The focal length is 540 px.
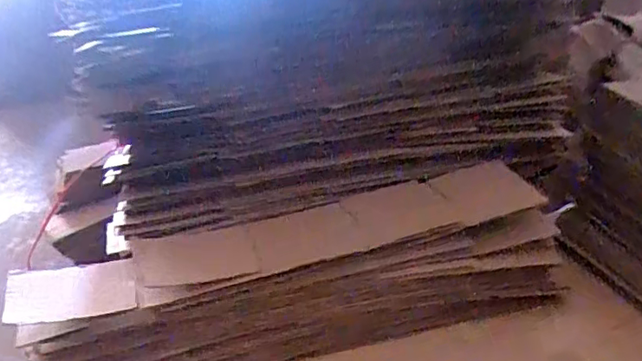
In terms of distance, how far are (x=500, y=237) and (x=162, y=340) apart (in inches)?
16.66

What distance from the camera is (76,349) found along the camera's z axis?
520mm

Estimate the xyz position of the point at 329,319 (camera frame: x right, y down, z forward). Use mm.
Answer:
(10, 162, 624)

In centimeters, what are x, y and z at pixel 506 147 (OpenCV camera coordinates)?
(28.1, -5.0, 84.4)

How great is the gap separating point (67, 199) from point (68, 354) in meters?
0.694

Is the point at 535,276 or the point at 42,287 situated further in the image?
the point at 535,276

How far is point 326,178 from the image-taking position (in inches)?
29.68

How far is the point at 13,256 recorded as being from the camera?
1.798 metres

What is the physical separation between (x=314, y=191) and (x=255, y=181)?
85 mm

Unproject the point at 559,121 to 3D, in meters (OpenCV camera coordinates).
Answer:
(0.367, -0.090, 0.864)

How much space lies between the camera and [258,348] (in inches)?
23.35

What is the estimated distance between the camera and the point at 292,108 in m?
0.677

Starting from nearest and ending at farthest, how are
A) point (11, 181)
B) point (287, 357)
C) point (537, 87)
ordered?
point (287, 357) < point (537, 87) < point (11, 181)

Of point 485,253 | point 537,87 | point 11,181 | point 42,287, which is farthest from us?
point 11,181

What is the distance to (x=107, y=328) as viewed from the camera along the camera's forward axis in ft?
1.717

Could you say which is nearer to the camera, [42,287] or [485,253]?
[42,287]

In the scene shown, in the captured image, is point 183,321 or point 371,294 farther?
point 371,294

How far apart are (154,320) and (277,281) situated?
0.433ft

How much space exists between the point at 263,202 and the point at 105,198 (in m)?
0.466

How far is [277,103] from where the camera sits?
66.1cm

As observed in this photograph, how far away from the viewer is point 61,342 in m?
0.510

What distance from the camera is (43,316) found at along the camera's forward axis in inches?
19.43

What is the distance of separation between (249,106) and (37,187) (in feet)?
6.035
